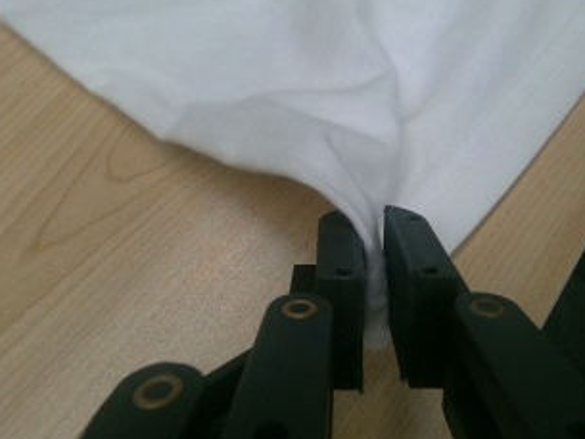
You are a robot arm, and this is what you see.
How much distance separates the camera from the point at (194,349)?
Options: 28cm | 12cm | 18cm
12cm
Camera distance of the point at (325,315)?
Options: 11cm | 27cm | 7cm | 17cm
7cm
Report the depth value at the point at (419,31).
Options: 33cm | 22cm | 14cm
14cm
Estimate the distance that separates the point at (325,315) and the point at (332,48).
Options: 5cm | 10cm
10cm
Next: the point at (22,426) or the point at (503,23), which is closer to the camera?
Options: the point at (503,23) | the point at (22,426)
the point at (22,426)
Tell me how far it is between the point at (503,23) and the point at (194,349).
Options: 5cm | 15cm | 3cm | 9cm
15cm
Looking at this photo, what's the depth of the point at (229,102)?
Options: 13cm | 24cm
13cm
What is the distance between the camera and the point at (332,48)?
Options: 13cm | 9cm | 5cm
13cm
